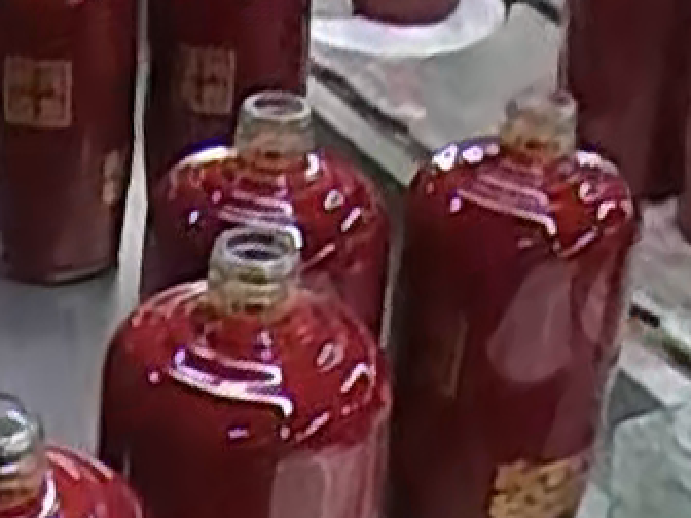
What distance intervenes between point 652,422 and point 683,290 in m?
0.17

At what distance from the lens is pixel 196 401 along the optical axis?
16.66 inches

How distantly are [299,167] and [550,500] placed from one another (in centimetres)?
16.3

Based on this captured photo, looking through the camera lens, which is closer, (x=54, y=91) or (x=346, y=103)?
(x=54, y=91)

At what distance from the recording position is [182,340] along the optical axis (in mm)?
450

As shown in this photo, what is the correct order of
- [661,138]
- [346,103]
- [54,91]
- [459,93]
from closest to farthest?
[54,91] < [661,138] < [346,103] < [459,93]

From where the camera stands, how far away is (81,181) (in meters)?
0.80

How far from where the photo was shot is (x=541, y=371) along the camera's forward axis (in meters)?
0.60

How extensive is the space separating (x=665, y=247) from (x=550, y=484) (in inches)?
10.53

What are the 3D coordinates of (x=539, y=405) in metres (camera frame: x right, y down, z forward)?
(0.073, 0.055, 0.610)

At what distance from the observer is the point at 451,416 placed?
0.60 meters

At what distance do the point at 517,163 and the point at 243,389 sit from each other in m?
0.17

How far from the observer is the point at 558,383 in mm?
607

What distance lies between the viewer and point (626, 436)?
0.63 meters

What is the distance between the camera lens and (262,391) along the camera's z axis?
426 mm

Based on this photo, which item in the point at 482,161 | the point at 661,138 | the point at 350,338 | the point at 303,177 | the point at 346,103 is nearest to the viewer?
the point at 350,338

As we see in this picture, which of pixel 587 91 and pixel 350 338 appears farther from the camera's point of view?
pixel 587 91

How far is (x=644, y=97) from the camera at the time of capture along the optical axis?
0.86m

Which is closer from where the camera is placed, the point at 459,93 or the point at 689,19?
the point at 689,19

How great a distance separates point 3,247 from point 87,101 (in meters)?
0.09

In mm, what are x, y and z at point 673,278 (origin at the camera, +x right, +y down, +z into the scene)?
(160, 10, 798)

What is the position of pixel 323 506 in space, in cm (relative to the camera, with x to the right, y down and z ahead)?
(-0.6, 6.9, 44.7)

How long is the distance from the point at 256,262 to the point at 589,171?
0.556ft
